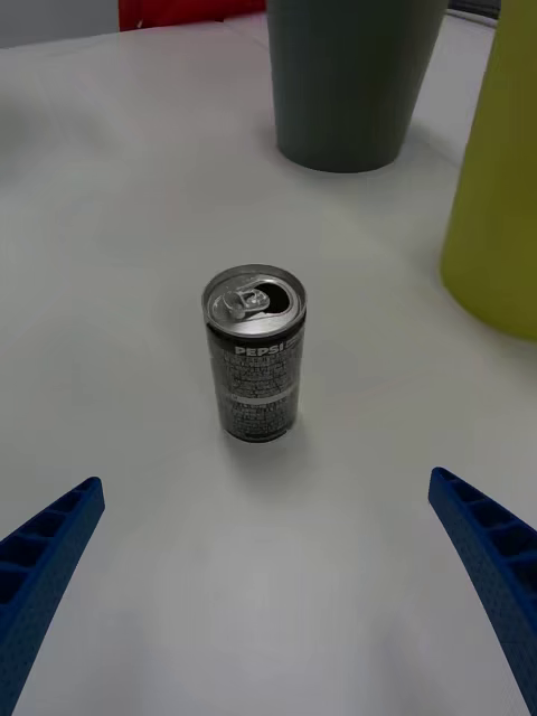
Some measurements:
> What would you say the width of the can located at (x=254, y=327) is? [mm]
47 mm.
> What's the range from the camera to the can located at (x=254, y=327)? [mm]
205 mm.
